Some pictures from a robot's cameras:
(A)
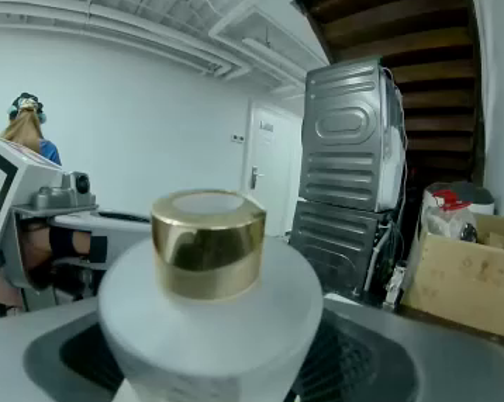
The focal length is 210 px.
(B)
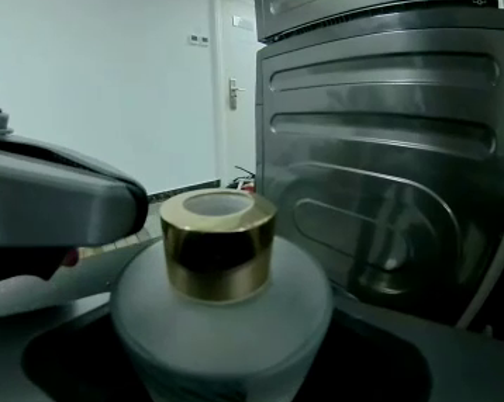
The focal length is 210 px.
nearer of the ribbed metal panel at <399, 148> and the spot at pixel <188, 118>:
The ribbed metal panel at <399, 148>
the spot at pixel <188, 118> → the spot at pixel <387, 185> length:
1.9 meters
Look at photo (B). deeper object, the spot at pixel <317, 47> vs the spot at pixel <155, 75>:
The spot at pixel <155, 75>
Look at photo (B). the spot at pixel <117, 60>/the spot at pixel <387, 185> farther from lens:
The spot at pixel <117, 60>
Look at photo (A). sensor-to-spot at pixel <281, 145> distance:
3.5 meters
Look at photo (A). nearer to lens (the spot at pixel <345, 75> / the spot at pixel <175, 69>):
The spot at pixel <345, 75>
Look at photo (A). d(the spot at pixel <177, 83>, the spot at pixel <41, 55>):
1.4 meters
